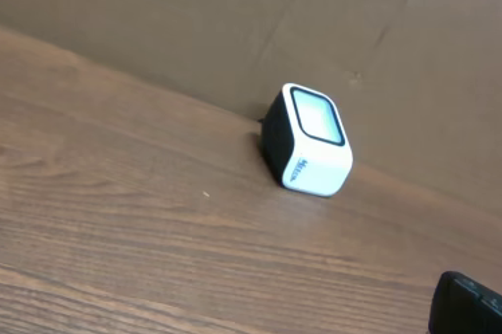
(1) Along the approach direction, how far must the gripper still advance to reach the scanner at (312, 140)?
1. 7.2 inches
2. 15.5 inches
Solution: 2. 15.5 inches
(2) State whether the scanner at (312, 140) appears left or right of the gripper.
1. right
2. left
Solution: 1. right
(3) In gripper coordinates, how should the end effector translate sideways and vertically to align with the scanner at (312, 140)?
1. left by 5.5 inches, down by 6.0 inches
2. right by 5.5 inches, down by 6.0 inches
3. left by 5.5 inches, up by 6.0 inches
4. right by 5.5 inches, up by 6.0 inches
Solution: 2. right by 5.5 inches, down by 6.0 inches
